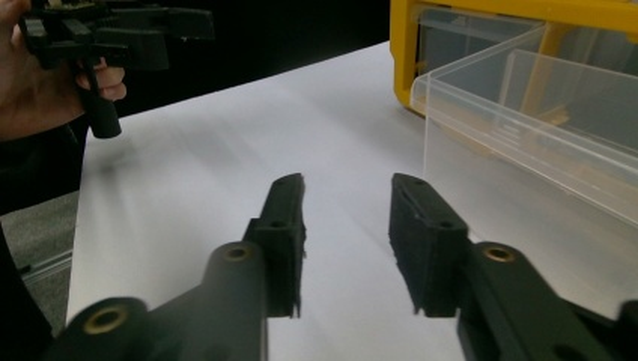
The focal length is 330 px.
Point [233, 179] vs point [565, 30]: is the first one farther from the camera? (Y/N) Y.
Give the depth of point [631, 137] relative to the camera. 191 millimeters.
Point [372, 196] and point [218, 97]: which is further from the camera? Point [218, 97].
i need the depth for point [385, 62] 467 millimeters.
Work out how far point [289, 242] is from the camera's viewpoint. 73 millimeters.
